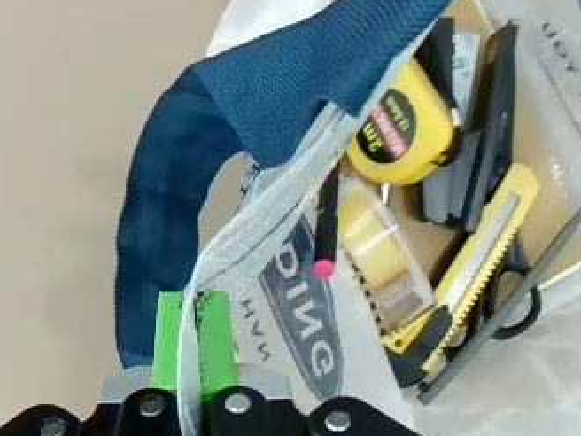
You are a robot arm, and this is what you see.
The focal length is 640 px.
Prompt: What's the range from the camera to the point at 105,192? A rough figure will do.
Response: 37 cm

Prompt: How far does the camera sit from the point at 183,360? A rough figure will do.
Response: 12 cm

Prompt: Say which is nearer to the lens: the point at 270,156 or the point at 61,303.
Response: the point at 270,156

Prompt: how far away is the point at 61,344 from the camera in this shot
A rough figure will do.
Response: 37 cm

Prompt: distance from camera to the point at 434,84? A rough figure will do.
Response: 32 cm

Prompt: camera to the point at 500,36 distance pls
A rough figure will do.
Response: 34 cm

